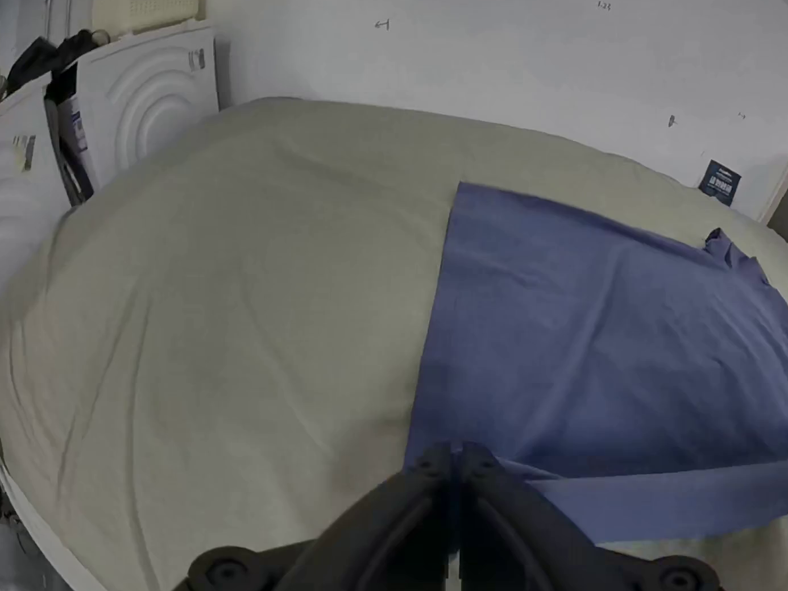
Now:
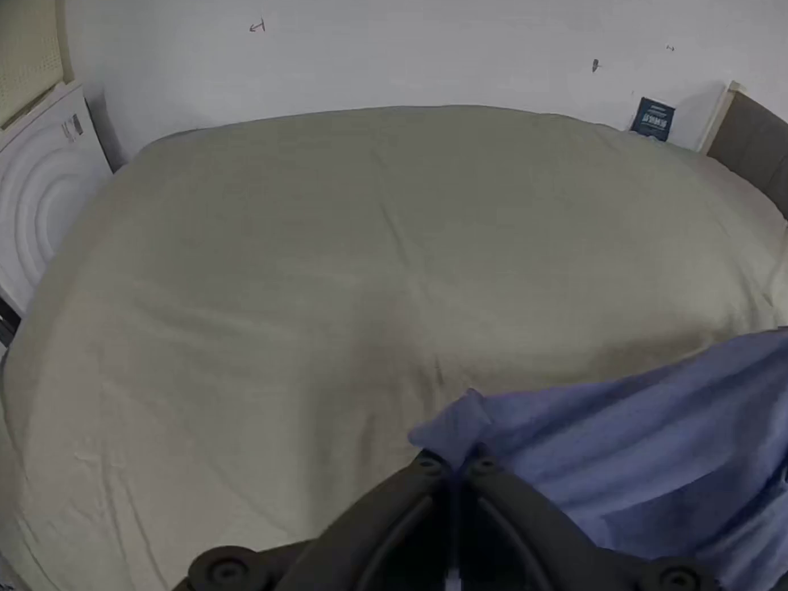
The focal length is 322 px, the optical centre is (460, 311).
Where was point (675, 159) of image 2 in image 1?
[733, 219]
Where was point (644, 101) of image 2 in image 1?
[712, 164]
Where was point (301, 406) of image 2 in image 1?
[349, 279]
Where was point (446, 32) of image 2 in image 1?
[541, 65]
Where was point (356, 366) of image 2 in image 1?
[409, 264]
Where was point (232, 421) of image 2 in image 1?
[278, 276]
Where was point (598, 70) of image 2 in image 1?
[673, 126]
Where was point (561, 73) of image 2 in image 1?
[638, 122]
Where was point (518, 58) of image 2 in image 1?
[601, 101]
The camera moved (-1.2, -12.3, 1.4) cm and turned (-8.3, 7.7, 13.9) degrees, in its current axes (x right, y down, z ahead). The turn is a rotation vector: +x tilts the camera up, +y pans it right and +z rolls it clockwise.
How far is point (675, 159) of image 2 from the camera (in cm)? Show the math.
Match in image 1: (733, 219)
Lens distortion: too large to triangulate
Depth by eye ≈ 77.9 cm
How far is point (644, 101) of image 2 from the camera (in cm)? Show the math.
Match in image 1: (712, 164)
Lens distortion: too large to triangulate
Depth by eye ≈ 85.3 cm
